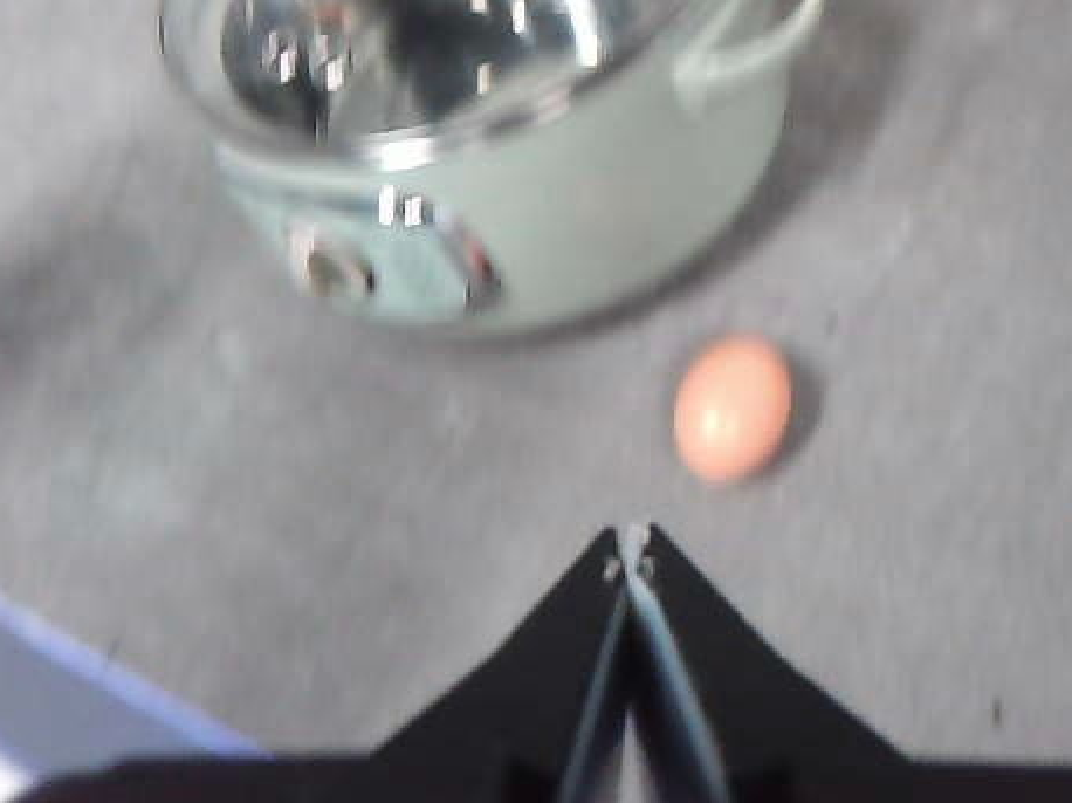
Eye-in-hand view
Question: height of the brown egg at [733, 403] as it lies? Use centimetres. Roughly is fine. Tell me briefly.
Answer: In this pose, the height of the brown egg at [733, 403] is 4 centimeters.

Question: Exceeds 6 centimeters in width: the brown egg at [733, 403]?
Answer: No

